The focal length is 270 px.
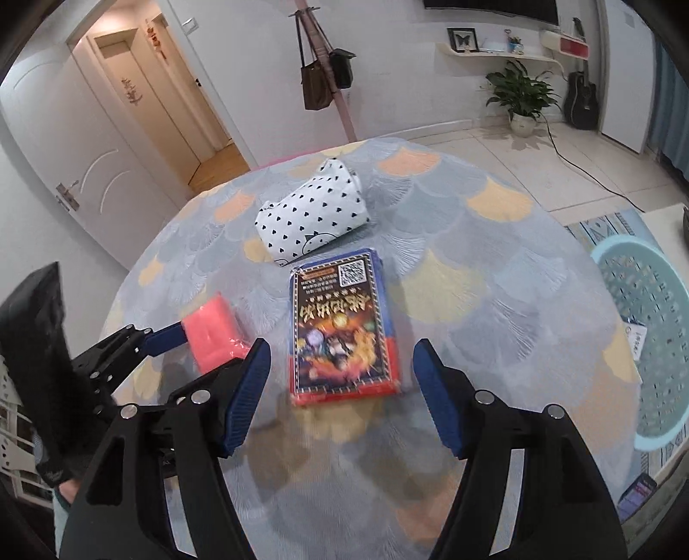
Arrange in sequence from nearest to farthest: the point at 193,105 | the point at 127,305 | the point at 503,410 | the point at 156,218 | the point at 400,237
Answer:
the point at 503,410 < the point at 400,237 < the point at 127,305 < the point at 156,218 < the point at 193,105

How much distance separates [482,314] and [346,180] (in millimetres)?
122

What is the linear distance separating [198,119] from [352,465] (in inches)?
132.67

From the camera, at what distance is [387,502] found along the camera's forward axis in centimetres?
10.1

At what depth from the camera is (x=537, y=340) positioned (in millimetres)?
119

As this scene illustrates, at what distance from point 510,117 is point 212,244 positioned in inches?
75.32

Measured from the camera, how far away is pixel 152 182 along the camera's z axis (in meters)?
1.539

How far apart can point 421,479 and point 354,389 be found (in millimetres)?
62

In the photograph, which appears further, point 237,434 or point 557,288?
point 557,288

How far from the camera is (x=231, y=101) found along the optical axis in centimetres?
120.9

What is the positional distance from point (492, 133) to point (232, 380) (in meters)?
1.964

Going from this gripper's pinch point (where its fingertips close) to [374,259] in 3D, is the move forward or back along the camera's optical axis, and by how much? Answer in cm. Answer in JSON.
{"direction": "forward", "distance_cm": 2.8}

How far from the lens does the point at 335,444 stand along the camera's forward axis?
0.126 metres

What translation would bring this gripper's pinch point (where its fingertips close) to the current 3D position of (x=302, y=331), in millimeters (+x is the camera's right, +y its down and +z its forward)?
(-25, -8, 16)

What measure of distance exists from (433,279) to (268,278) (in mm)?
122

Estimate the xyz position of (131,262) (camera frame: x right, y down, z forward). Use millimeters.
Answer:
(-1306, -111, 1236)

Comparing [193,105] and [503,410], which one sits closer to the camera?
[503,410]

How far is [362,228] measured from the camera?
0.651 feet

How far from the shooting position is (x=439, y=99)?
4.339 ft

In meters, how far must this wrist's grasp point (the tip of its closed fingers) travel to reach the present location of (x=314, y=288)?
0.046

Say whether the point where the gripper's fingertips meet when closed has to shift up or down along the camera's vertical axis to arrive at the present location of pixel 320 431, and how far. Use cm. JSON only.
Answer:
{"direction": "down", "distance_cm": 4.9}

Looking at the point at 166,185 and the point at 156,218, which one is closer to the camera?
the point at 156,218

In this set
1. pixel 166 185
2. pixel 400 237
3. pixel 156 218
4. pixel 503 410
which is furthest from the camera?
pixel 166 185

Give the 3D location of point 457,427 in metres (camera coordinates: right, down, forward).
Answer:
(0.031, 0.041, 0.061)

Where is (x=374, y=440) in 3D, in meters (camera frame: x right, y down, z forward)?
(0.016, 0.085, 0.122)

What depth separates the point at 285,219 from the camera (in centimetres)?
18.7

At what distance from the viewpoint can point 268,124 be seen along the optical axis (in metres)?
1.381
